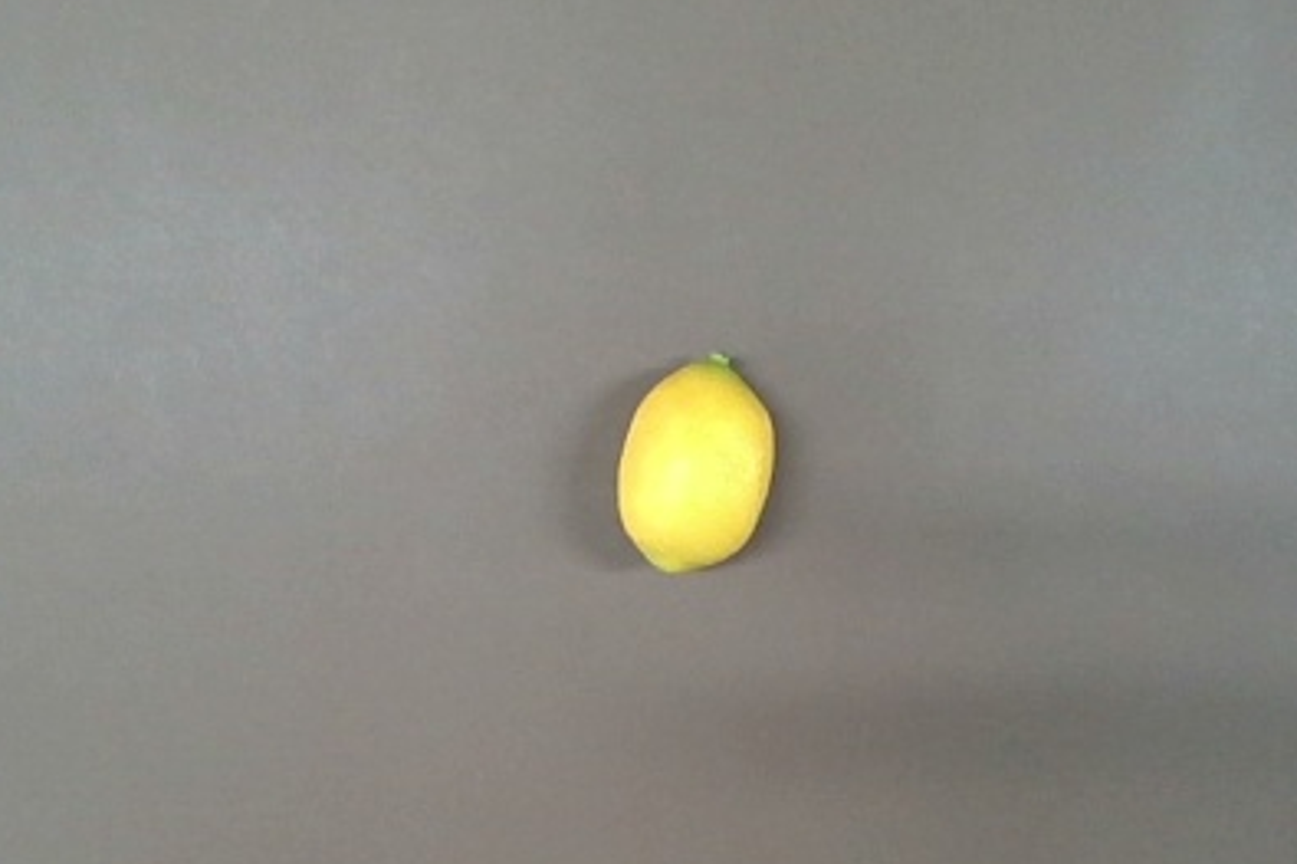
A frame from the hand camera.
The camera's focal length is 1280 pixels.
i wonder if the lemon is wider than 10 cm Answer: no
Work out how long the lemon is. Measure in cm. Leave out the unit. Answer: 9.3
